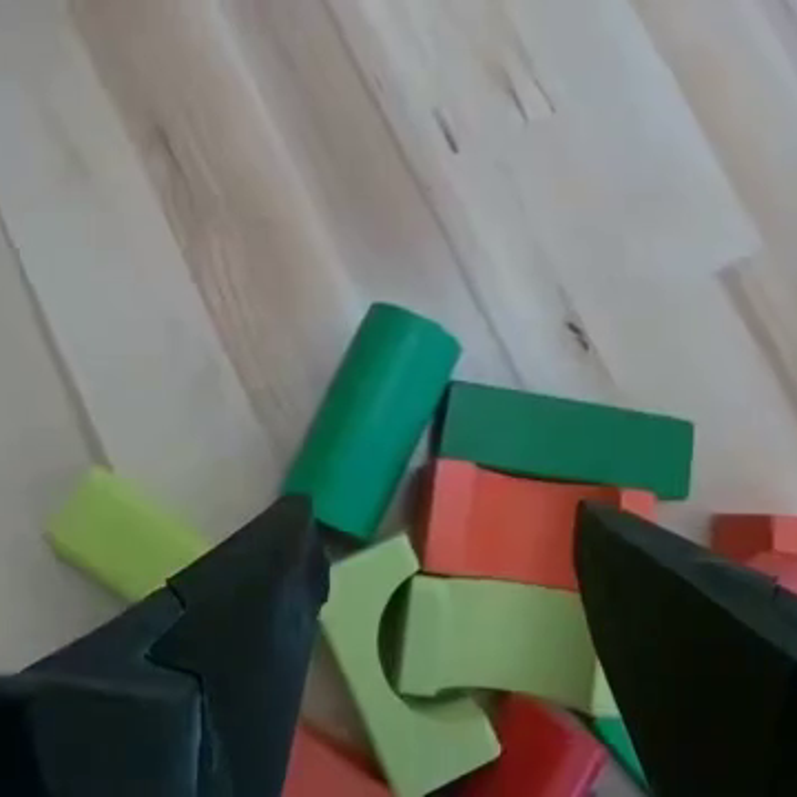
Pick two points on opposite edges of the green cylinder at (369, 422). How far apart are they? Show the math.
Physical span ≈ 2.8 cm
Opposite edges: (323, 400), (417, 445)
Span in the image = √((417 − 323)² + (445 − 400)²) = 104 px
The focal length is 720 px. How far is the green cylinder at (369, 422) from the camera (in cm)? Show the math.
Depth = focal length × physical span ÷ span in the image = 720 × 2.8 ÷ 104 = 19.4 cm
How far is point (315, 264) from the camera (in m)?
0.22
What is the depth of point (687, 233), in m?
0.23
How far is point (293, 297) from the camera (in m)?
0.22
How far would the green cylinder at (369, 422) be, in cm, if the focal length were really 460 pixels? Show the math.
Depth = focal length × physical span ÷ span in the image = 460 × 2.8 ÷ 104 = 12.4 cm
